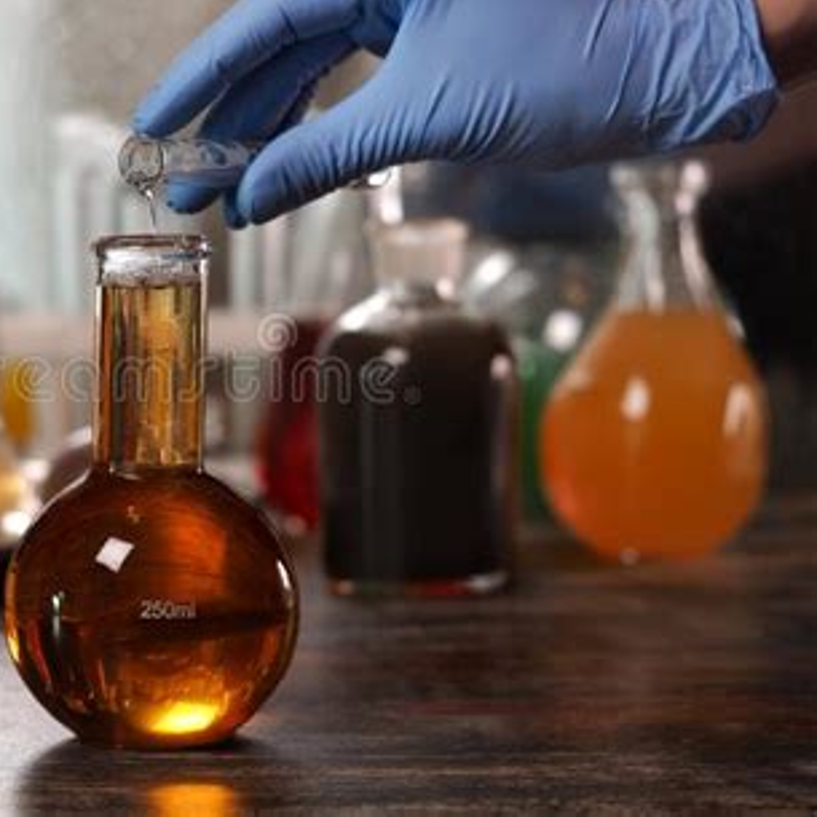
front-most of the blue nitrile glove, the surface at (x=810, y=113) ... blue nitrile glove
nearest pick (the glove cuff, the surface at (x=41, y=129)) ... glove cuff
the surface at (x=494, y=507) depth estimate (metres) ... 1.21
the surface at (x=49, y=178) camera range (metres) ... 1.64
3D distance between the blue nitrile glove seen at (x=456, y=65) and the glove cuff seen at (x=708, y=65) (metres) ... 0.09
